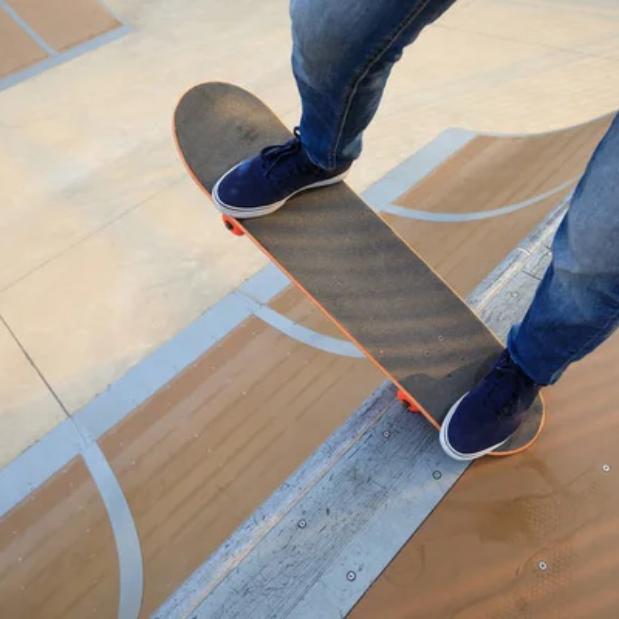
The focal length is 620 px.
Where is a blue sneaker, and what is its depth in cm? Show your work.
Location: (271, 180)
Edge pixels: (214, 198), (348, 164)
Size in pixels = √((348 - 214)² + (198 - 164)²) = 138 px
Physical size ≈ 21.4 cm
Distance from the camera = focal length · physical size / size in pixels = 620 · 21.4 / 138 = 96.1 cm
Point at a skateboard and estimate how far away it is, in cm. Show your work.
Location: (350, 265)
Edge pixels: (183, 98), (530, 444)
Size in pixels = √((530 - 183)² + (444 - 98)²) = 490 px
Physical size ≈ 76.7 cm
Distance from the camera = focal length · physical size / size in pixels = 620 · 76.7 / 490 = 97.0 cm
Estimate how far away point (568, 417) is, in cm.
87.1
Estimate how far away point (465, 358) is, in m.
0.885
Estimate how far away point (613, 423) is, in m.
0.859
